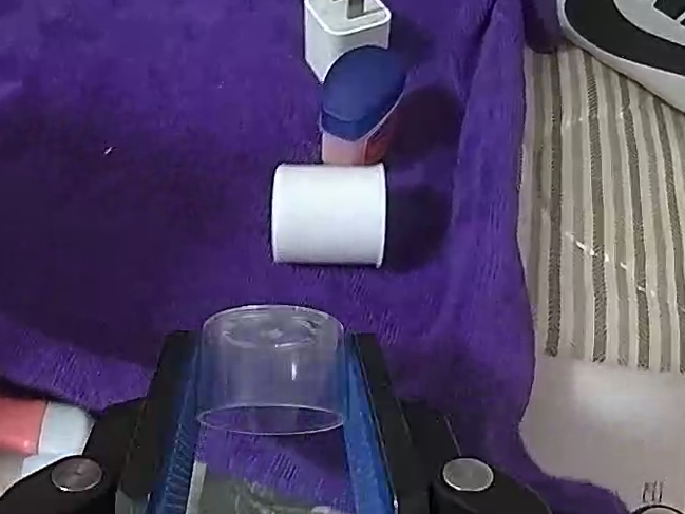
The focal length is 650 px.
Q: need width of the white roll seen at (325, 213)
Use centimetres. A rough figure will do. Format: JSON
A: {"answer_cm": 3}
